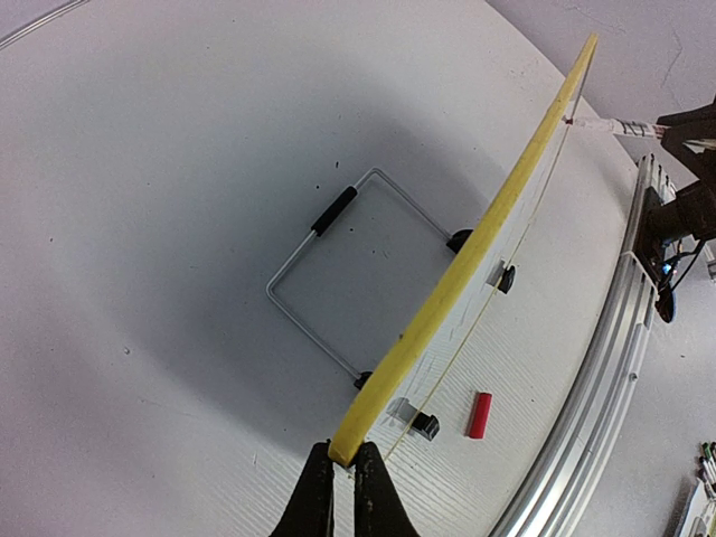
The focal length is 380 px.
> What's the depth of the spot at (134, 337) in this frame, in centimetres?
23.6
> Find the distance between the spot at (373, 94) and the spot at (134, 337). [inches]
12.8
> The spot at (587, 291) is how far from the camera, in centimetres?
40.2
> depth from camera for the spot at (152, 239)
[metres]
0.261
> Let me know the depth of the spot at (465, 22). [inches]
20.1
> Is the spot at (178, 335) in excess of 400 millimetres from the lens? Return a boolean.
false
